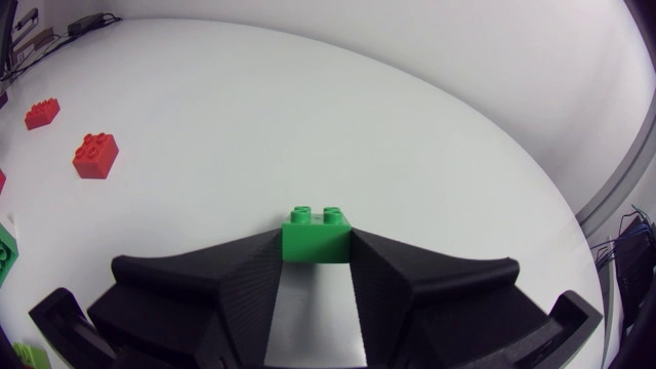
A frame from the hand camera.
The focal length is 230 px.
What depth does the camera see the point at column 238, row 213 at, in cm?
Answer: 13.8
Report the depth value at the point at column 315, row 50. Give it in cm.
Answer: 38.1
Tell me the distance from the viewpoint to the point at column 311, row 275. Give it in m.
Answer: 0.123
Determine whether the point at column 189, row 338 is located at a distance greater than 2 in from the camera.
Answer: No
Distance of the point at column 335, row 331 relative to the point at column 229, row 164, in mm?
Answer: 132
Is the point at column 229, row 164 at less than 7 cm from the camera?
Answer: No
